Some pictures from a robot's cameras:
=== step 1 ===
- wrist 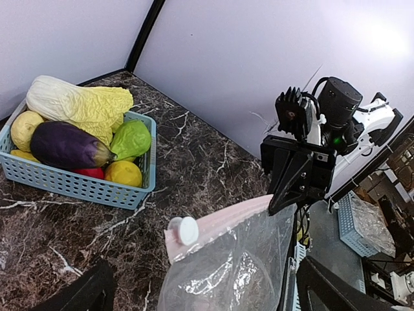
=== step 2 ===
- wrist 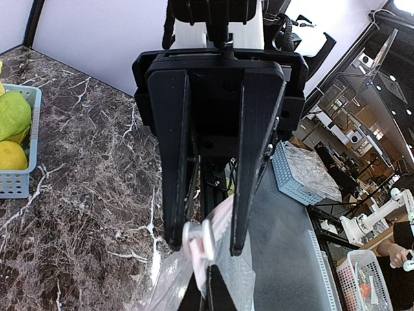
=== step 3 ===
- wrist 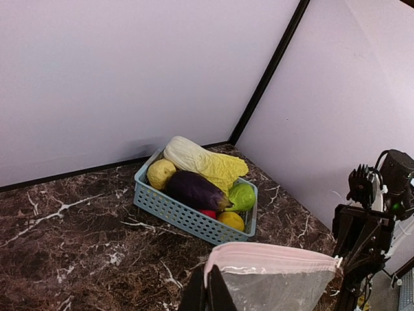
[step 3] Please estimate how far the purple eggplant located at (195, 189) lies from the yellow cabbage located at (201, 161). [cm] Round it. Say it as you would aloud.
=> nine centimetres
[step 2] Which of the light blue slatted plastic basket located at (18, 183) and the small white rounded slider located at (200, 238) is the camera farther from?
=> the light blue slatted plastic basket
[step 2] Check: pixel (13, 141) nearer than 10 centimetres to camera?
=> no
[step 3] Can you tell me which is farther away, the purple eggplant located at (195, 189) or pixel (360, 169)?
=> the purple eggplant located at (195, 189)
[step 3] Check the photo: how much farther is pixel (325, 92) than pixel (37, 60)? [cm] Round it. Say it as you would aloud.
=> forty-five centimetres
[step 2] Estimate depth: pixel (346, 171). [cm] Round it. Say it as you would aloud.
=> three hundred eighteen centimetres
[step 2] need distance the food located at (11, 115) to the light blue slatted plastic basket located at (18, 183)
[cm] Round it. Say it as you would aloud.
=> ten centimetres
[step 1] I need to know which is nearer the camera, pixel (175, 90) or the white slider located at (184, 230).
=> the white slider located at (184, 230)
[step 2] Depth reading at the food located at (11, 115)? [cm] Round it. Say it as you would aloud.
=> twenty-four centimetres
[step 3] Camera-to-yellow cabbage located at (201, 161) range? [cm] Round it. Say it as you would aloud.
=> fifty-one centimetres
